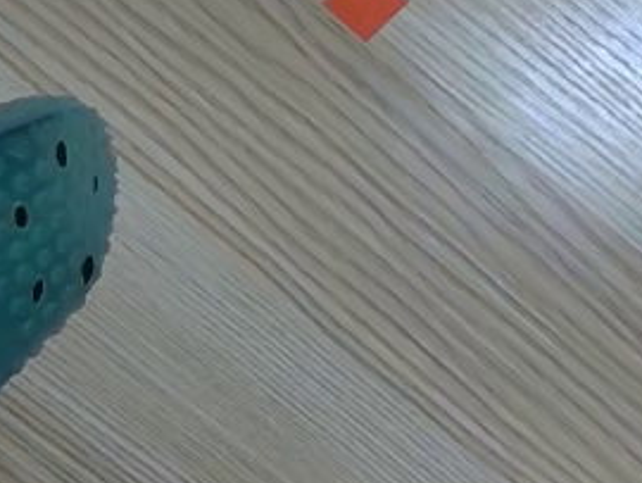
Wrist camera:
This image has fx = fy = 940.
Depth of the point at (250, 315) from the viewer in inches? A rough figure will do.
12
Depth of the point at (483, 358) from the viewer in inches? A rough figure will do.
12
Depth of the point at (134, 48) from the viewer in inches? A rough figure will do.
12
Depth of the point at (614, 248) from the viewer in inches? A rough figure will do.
12
